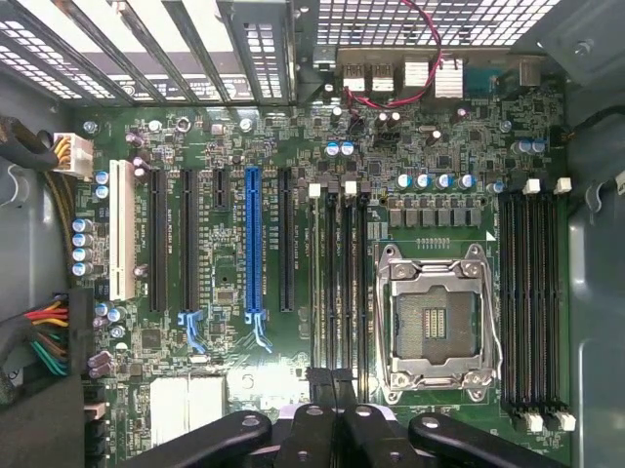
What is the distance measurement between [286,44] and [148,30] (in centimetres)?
5.9

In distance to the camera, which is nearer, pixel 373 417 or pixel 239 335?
pixel 373 417

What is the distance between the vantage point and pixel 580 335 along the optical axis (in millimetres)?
244

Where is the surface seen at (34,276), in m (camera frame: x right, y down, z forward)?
(-0.159, 0.022, 0.218)

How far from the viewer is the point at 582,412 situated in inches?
9.57

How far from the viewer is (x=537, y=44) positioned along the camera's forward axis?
209mm

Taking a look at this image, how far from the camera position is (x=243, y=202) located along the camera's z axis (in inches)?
9.74

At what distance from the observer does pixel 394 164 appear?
0.25 meters

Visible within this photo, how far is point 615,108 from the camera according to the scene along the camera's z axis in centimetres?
20.9

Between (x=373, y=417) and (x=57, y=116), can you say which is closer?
(x=373, y=417)

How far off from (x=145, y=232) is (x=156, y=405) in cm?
10.8

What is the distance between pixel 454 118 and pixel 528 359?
0.16 metres

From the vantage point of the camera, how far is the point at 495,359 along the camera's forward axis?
249 millimetres

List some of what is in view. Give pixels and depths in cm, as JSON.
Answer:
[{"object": "CPU socket", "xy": [437, 323], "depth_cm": 24.7}]

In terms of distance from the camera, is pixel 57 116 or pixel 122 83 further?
pixel 57 116

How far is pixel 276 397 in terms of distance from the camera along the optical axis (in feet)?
0.81

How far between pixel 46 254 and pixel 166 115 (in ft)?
0.37

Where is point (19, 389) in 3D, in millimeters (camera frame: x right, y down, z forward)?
(-147, 76, 191)
